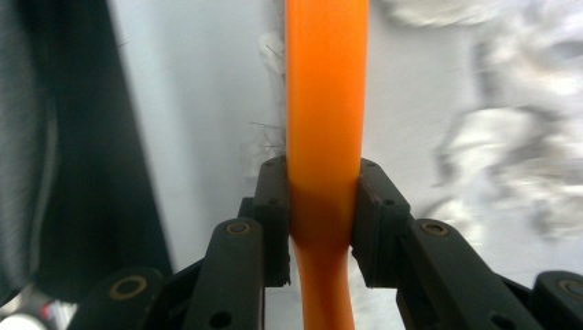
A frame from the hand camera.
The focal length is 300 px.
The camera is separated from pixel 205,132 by 0.165 m.
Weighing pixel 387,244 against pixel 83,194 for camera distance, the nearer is pixel 387,244.
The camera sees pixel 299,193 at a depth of 0.091 m.
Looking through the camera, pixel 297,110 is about 0.085 m away.
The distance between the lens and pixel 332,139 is 0.085 m.
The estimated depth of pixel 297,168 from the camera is 0.089 m.
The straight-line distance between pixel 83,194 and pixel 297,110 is 0.167 m.
